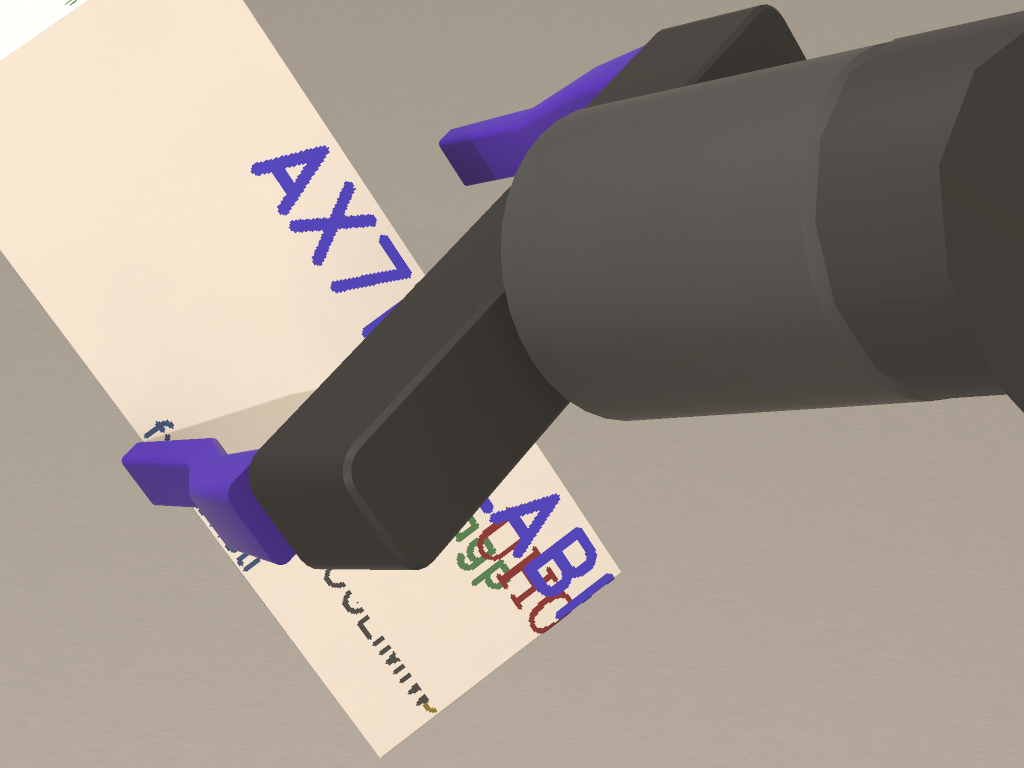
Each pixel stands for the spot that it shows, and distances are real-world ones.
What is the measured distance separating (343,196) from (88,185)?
0.05 meters

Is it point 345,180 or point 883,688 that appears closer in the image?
point 345,180

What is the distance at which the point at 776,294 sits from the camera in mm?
351

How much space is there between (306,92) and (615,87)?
6.568ft

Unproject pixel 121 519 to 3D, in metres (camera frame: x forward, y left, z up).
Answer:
(1.882, 0.322, -0.112)

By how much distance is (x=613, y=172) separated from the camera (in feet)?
1.24

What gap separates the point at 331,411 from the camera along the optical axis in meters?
0.40

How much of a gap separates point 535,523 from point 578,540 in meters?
0.01

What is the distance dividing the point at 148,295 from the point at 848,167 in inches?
6.52

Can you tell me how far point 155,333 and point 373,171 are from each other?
1861mm

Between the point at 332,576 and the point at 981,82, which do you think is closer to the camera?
the point at 981,82

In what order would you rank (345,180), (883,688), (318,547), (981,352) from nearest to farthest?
(981,352)
(318,547)
(345,180)
(883,688)

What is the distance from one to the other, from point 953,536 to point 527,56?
0.86m

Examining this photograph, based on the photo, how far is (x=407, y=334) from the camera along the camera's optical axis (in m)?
0.41

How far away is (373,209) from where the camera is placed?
46.2 centimetres

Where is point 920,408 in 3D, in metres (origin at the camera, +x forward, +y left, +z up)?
(1.981, -0.354, -0.021)

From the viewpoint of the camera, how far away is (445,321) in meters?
0.40

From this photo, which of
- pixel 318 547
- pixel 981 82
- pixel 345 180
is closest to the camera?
pixel 981 82

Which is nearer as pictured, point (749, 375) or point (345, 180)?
point (749, 375)

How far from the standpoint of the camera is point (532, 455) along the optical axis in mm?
486

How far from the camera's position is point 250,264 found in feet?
1.50

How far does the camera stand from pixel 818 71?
35.7cm

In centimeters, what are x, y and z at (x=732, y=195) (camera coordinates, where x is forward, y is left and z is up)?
(35.5, -3.4, 2.9)
